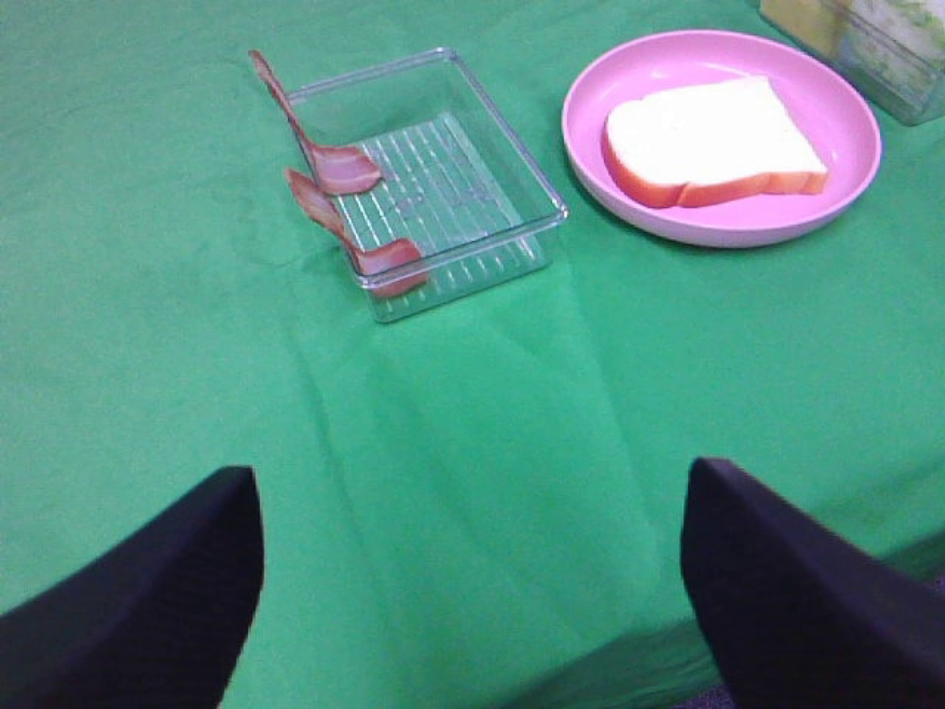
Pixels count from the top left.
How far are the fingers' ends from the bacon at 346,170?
Distance is 44.2 cm.
